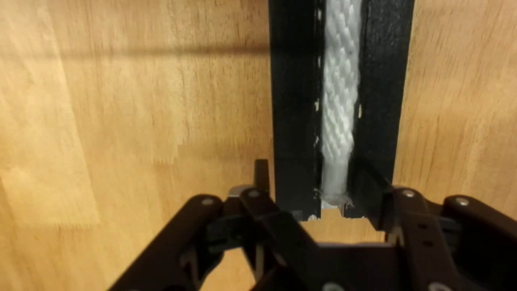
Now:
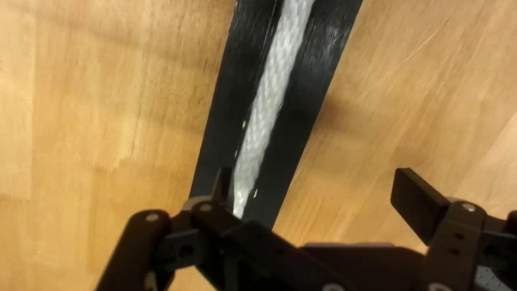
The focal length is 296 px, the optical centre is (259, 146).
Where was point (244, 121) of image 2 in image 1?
[315, 6]
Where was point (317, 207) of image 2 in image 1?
[432, 133]
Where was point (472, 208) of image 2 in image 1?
on the gripper
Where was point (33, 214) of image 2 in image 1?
[108, 239]
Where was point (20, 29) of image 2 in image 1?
[36, 27]
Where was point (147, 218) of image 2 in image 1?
on the gripper
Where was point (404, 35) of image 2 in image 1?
out of view
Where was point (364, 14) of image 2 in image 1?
out of view
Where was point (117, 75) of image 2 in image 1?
[147, 43]
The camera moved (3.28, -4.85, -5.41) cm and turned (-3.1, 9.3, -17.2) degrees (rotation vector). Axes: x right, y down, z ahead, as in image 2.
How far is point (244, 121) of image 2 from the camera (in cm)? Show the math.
Match in image 1: (315, 6)
Lens distortion: small
Corrected for the turn = (315, 6) rotated by (3.1, -9.3, 17.2) degrees = (309, 6)
Shift in y = 6 - 121 = -115 px
Pixels from centre = 6 - 146 = -140 px
Depth = (focal length * move down - pixels from centre * move ahead) / shift = (296 * (-4.85) - (-140) * (-5.41)) / (-115) = (-1435.6 - 757.4) / (-115) = -2193 / (-115) = 19.1 cm
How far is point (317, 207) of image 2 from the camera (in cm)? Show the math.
Match in image 1: (432, 133)
Lens distortion: small
Corrected for the turn = (432, 133) rotated by (3.1, -9.3, 17.2) degrees = (372, 160)
Shift in x = 372 - 317 = 55 px
Pixels from centre = 372 - 259 = 113 px
Depth = (focal length * move right - pixels from centre * move ahead) / shift = (296 * 3.28 - 113 * (-5.41)) / 55 = (970.88 - (-611.33)) / 55 = 1582.21 / 55 = 28.8 cm
